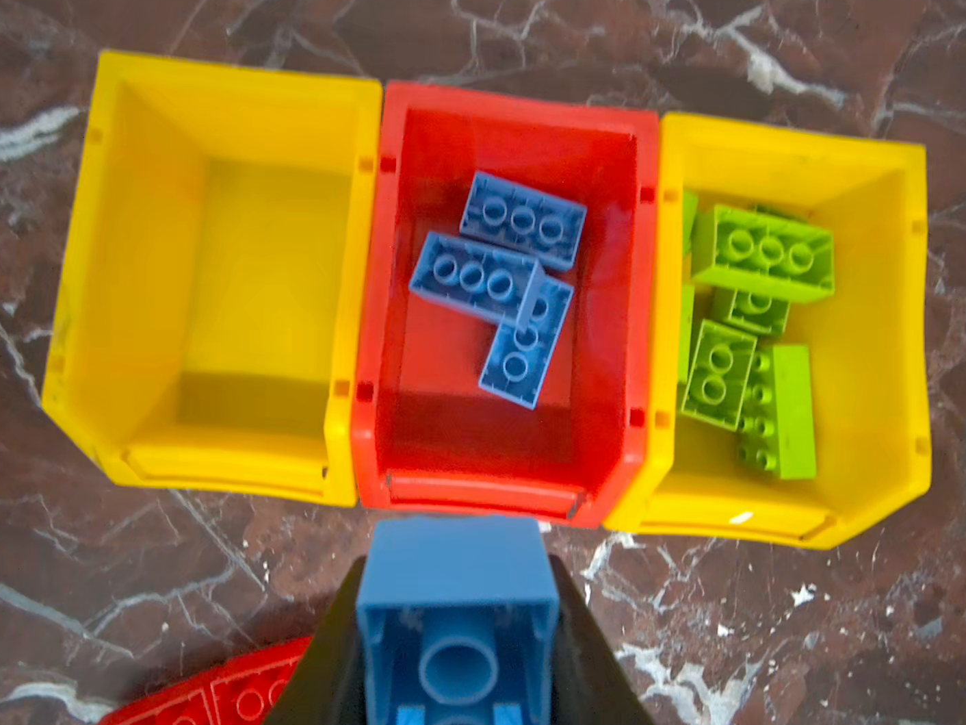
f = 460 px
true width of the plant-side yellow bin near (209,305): 12 centimetres
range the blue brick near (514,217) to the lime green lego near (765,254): 13 centimetres
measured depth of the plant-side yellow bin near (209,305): 26 centimetres
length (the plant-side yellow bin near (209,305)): 18 centimetres
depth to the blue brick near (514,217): 25 centimetres
